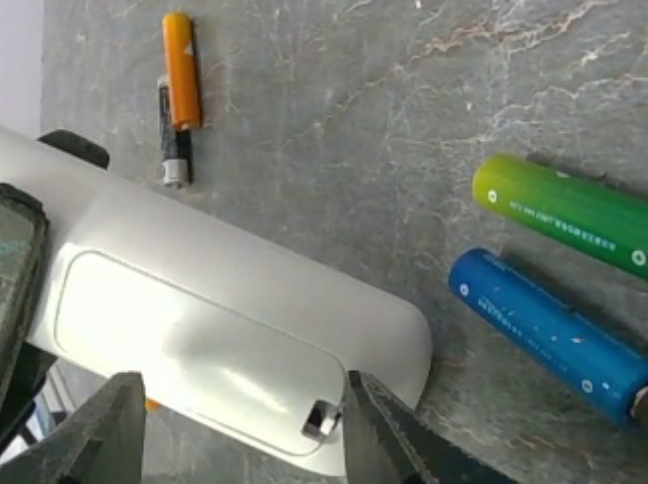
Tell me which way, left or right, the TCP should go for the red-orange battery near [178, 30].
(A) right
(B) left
B
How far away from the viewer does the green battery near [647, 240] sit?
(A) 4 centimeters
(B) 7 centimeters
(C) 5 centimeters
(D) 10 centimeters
D
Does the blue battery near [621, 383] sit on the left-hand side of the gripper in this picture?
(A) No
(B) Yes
A
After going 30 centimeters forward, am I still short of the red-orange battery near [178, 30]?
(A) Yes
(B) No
B
